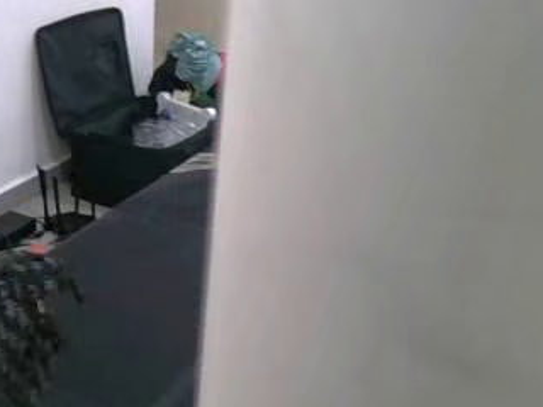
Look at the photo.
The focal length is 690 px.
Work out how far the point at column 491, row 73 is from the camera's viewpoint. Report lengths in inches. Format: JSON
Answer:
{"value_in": 2.1}
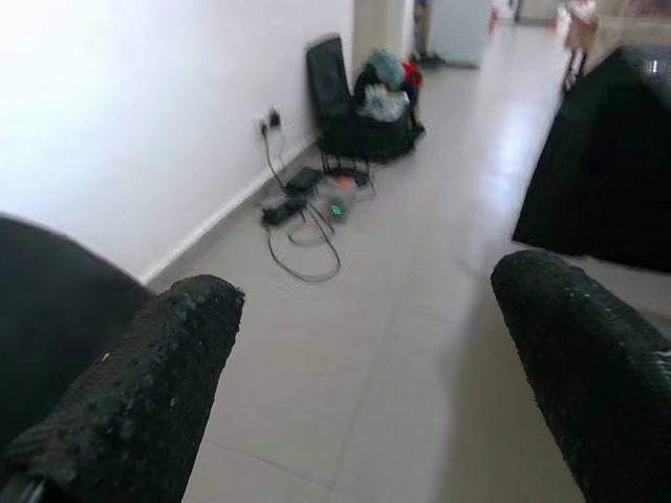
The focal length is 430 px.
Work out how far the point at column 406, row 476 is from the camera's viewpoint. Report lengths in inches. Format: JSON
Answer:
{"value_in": 33.0}
